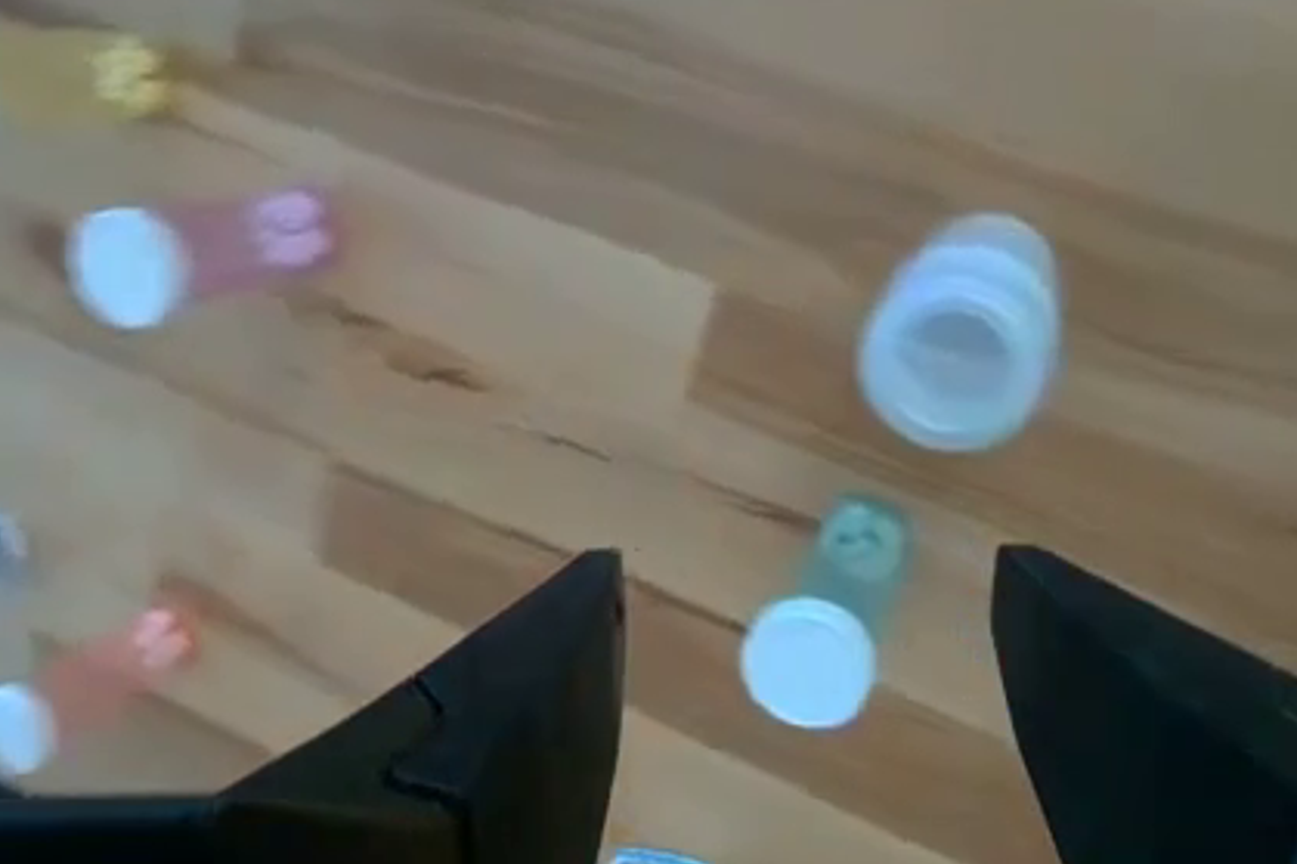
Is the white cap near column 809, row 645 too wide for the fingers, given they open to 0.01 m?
Yes
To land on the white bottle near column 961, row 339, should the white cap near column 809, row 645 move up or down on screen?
Up
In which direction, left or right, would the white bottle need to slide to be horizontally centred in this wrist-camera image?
Left
